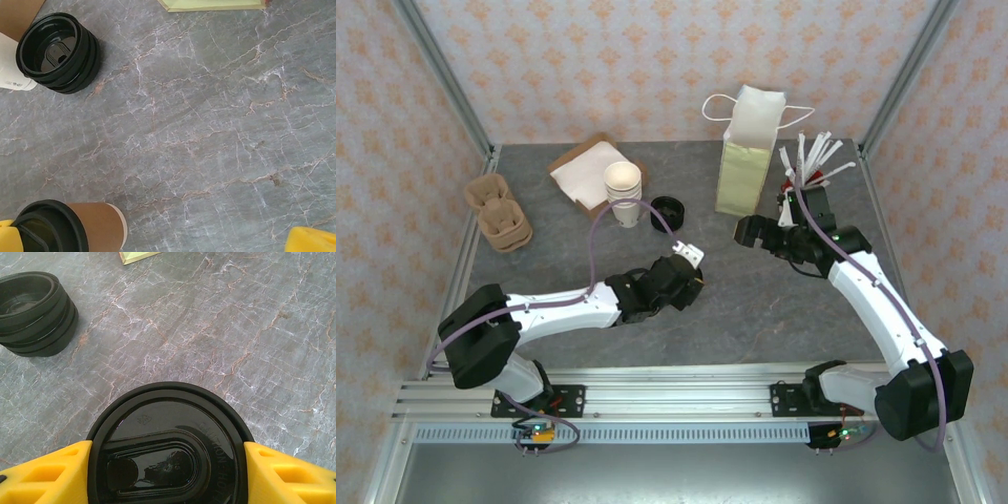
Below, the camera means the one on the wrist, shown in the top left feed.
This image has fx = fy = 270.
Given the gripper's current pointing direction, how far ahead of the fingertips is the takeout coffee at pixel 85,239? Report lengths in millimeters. 100 millimeters
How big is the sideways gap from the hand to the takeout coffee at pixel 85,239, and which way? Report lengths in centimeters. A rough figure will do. left by 6 centimeters
